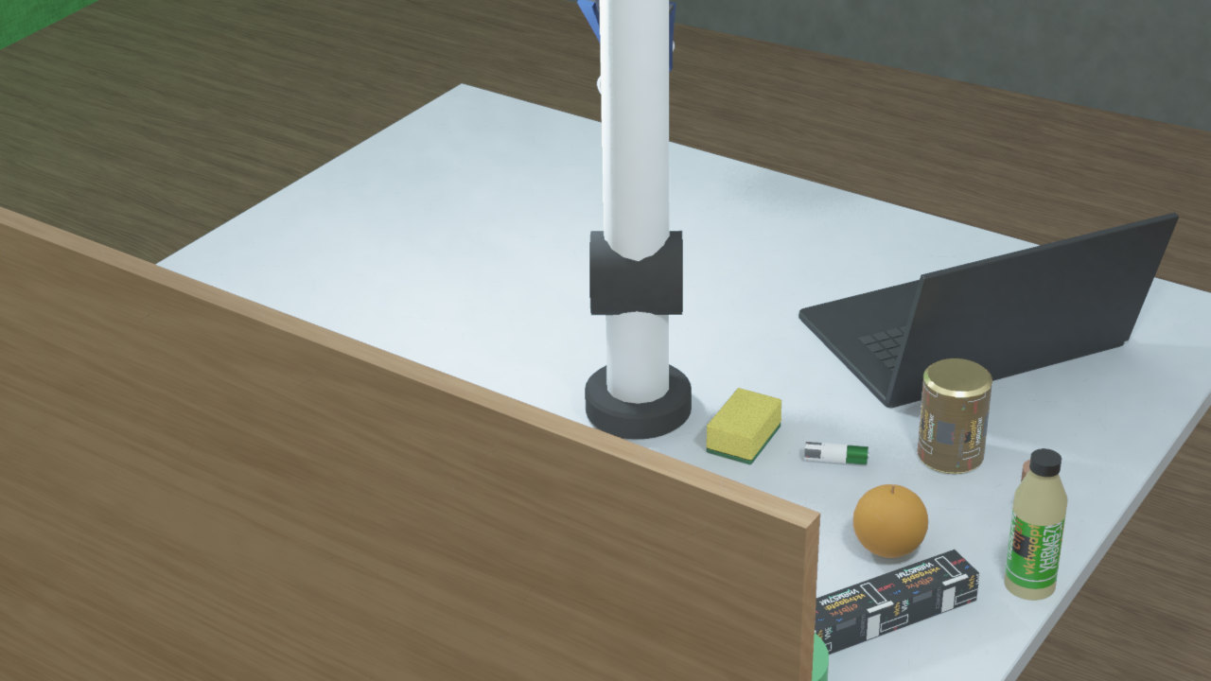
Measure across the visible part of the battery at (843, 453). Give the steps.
True size ≈ 7.1 cm
Edge pixels: (804, 450), (868, 455)
Size in pixels = √((868 - 804)² + (455 - 450)²) = 64 px
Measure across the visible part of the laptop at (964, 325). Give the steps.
True size ≈ 38.0 cm
Edge pixels: (839, 359), (1154, 274)
Size in pixels = √((1154 - 839)² + (359 - 274)²) = 326 px
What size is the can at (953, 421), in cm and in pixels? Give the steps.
True size ≈ 12.7 cm
Edge pixels: (948, 473), (960, 358)
Size in pixels = √((960 - 948)² + (473 - 358)²) = 116 px
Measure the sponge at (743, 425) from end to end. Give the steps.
True size ≈ 7.2 cm
Edge pixels: (714, 417), (774, 434)
Size in pixels = √((774 - 714)² + (434 - 417)²) = 62 px
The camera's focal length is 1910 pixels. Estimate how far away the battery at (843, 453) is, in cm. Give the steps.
Depth = focal length · true size / size in pixels = 1910 · 7.1 / 64 = 211.9 cm
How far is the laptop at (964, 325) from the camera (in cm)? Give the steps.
Depth = focal length · true size / size in pixels = 1910 · 38.0 / 326 = 222.6 cm
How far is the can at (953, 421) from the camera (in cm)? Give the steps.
Depth = focal length · true size / size in pixels = 1910 · 12.7 / 116 = 209.1 cm
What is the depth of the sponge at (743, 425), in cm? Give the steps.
Depth = focal length · true size / size in pixels = 1910 · 7.2 / 62 = 221.8 cm
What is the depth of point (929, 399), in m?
2.079
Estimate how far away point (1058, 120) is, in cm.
481.5
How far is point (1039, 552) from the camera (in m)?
1.899
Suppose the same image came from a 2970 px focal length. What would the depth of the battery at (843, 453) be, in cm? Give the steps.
Depth = focal length · true size / size in pixels = 2970 · 7.1 / 64 = 329.5 cm
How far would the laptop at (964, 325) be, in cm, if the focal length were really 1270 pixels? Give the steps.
Depth = focal length · true size / size in pixels = 1270 · 38.0 / 326 = 148.0 cm
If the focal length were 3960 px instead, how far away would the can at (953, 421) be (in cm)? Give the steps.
Depth = focal length · true size / size in pixels = 3960 · 12.7 / 116 = 433.6 cm
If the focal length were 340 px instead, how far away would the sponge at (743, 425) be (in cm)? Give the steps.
Depth = focal length · true size / size in pixels = 340 · 7.2 / 62 = 39.5 cm
